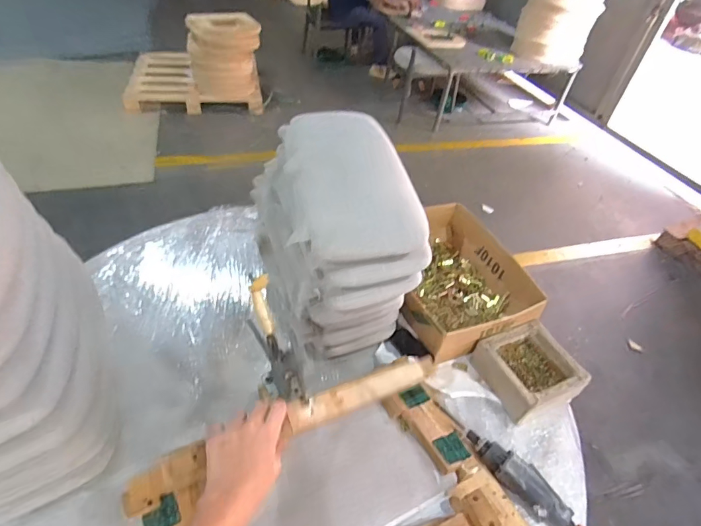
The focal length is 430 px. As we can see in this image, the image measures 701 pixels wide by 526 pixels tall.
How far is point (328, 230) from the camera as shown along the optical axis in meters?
0.656

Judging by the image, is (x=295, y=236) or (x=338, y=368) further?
(x=338, y=368)

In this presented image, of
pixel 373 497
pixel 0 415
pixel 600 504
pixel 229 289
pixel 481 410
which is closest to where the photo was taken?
pixel 0 415

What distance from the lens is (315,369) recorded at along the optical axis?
0.893 meters

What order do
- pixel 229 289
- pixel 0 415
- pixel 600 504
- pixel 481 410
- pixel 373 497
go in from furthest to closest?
pixel 600 504 → pixel 229 289 → pixel 481 410 → pixel 373 497 → pixel 0 415

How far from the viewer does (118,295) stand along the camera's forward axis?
3.192ft

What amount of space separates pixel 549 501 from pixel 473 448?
141 millimetres

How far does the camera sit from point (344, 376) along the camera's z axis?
887mm

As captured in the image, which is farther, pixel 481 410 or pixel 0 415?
pixel 481 410

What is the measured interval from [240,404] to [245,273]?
1.127ft

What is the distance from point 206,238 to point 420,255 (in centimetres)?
68.3

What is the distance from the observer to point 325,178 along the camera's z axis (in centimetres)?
78.6

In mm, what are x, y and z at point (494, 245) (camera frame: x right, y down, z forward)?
(372, -45, 1100)

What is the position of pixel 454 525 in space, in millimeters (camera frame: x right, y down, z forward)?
(161, 407, 661)

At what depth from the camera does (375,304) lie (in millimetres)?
772

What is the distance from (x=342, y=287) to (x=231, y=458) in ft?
0.991

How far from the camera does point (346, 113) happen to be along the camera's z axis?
931 millimetres

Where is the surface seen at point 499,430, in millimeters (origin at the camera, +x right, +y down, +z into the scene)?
(291, 328, 834)

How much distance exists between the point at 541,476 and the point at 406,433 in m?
0.257

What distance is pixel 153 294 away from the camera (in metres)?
1.000

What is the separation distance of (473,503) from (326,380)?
34.1 centimetres

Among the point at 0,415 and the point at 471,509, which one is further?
the point at 471,509

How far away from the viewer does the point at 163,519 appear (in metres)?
0.620
